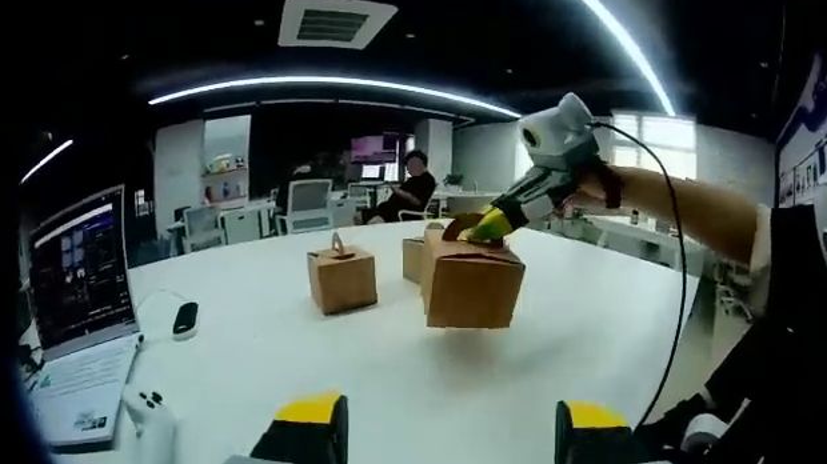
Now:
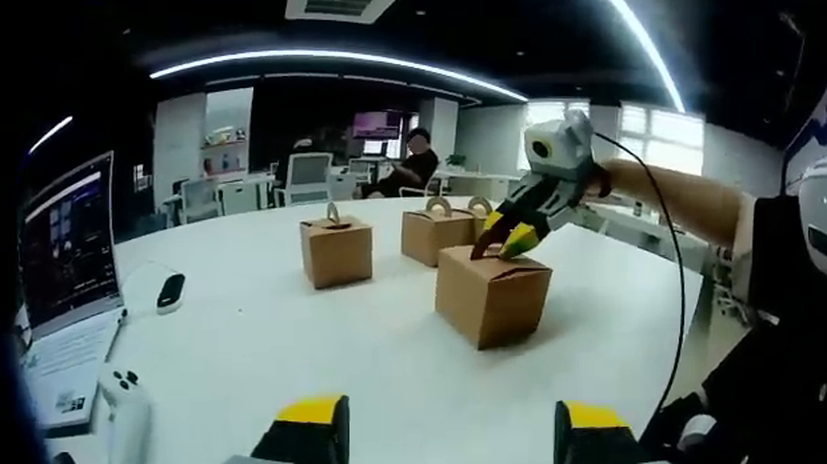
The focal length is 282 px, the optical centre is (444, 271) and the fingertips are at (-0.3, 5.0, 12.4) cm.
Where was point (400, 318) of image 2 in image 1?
[405, 339]
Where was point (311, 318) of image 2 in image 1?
[322, 341]
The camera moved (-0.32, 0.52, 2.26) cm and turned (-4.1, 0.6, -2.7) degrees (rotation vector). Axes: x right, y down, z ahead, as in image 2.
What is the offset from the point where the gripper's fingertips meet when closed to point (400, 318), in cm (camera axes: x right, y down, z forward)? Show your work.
Same point in image 1: (405, 339)
Lens distortion: small
With the camera's turn undone = (405, 339) rotated by (4.1, -0.6, 2.7) degrees = (400, 316)
Parallax in y = 316 - 318 = -2 px, too small to triangulate
Depth by eye ≈ 33.8 cm
Right of the camera = (x - centre x) × depth / focal length = (400 - 444) × 33.8 / 282 = -5.3 cm
Down from the camera = (y - centre y) × depth / focal length = (318 - 271) × 33.8 / 282 = 5.6 cm
From the fingertips = (right, down, depth) - fingertips = (-5.3, 5.6, 33.8) - (-0.3, 5.0, 12.4) = (-5.0, 0.6, 21.4) cm
Between the fingers? no
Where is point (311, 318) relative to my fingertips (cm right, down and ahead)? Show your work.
Same point in image 1: (322, 341)
Lens distortion: small
With the camera's turn undone = (322, 341) rotated by (4.1, -0.6, 2.7) degrees = (318, 314)
Parallax in x = 318 - 311 = 7 px, too small to triangulate
Depth by eye ≈ 31.5 cm
Right of the camera ≈ -16.3 cm
Down from the camera ≈ 5.6 cm
From the fingertips = (right, down, depth) - fingertips = (-16.3, 5.6, 31.5) - (-0.3, 5.0, 12.4) = (-16.0, 0.6, 19.1) cm
Between the fingers? no
